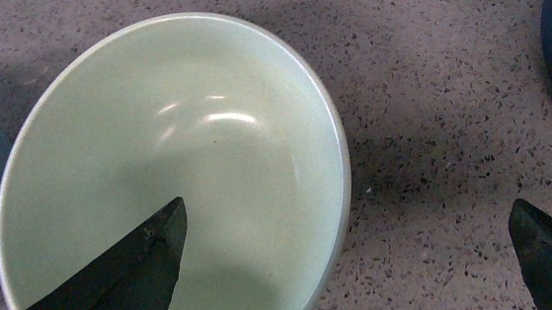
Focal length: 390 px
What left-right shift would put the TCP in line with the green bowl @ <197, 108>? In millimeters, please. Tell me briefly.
About 59 millimeters left, I think.
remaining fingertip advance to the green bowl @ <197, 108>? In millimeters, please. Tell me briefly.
Approximately 86 millimeters.
